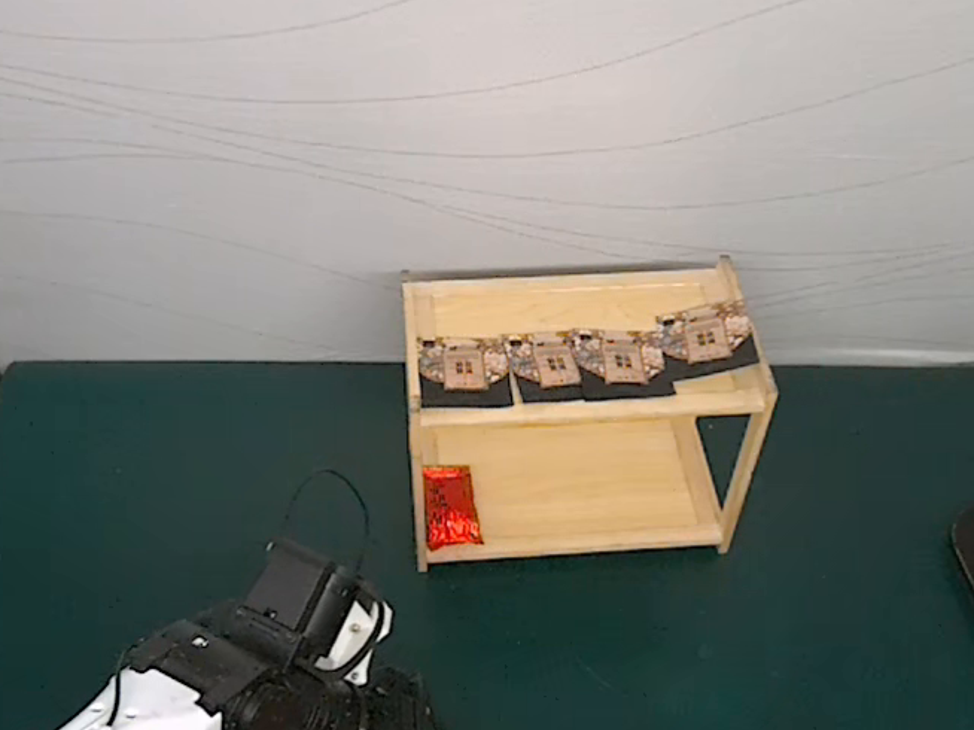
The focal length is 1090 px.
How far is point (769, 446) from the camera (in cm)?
95.1
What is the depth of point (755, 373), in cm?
92.9
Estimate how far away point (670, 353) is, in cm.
96.2
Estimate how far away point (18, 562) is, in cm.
107.4
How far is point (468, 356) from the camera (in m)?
0.954
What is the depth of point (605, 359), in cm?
94.7
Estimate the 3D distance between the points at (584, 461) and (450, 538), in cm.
17.9
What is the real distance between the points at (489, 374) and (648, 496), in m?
0.249
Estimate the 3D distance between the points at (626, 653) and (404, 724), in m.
0.333
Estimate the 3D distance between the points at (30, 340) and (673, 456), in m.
0.729
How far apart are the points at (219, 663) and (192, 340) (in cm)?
69.6
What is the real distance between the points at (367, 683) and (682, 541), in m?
0.419
